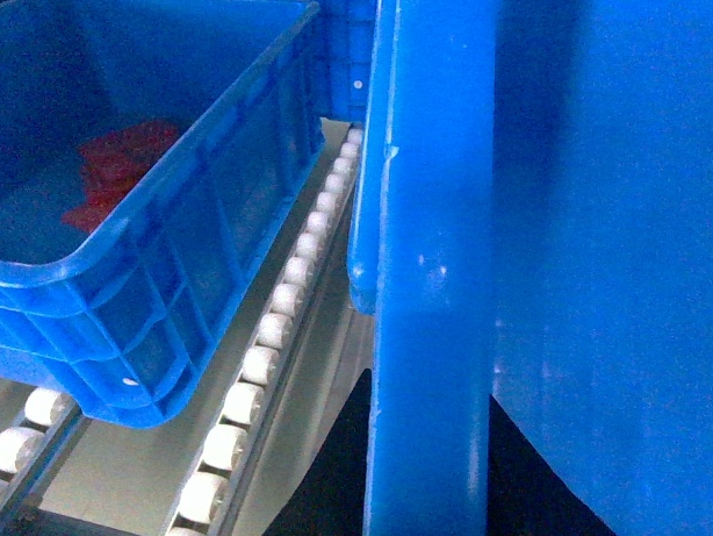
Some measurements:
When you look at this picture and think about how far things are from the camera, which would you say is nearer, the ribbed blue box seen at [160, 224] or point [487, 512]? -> Point [487, 512].
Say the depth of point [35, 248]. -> 19.8in.
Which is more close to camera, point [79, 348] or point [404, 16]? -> Point [404, 16].
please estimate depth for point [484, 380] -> 2.5in.
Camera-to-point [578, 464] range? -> 8.1in.
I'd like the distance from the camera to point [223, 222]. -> 15.0in.
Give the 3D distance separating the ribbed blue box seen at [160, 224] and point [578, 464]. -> 10.6in.
